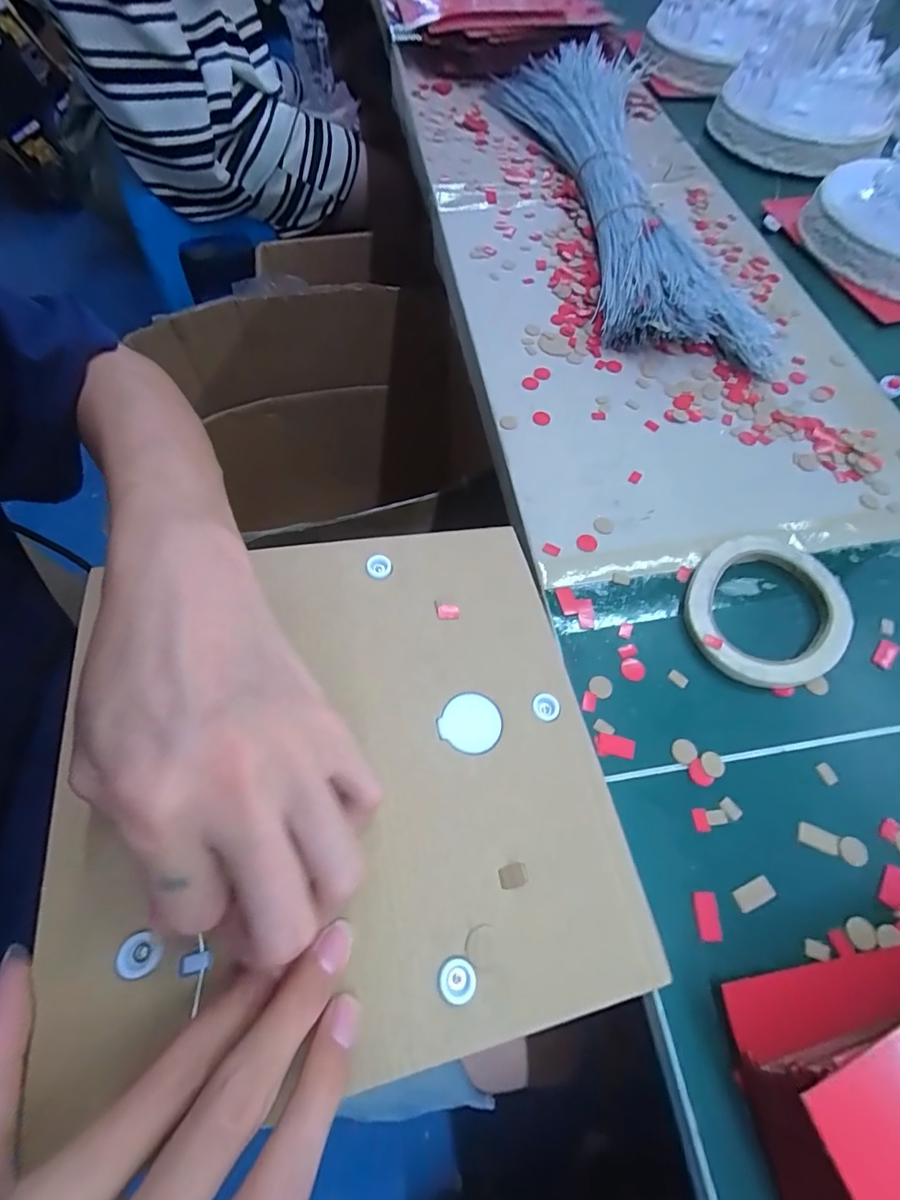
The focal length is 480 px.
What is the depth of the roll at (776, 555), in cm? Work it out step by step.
Opposite edges: (683, 612), (853, 612)
Physical size ~ 10.9 cm
Apparent size = 853 - 683 = 170 px
Distance = focal length * physical size / apparent size = 480 * 10.9 / 170 = 30.8 cm
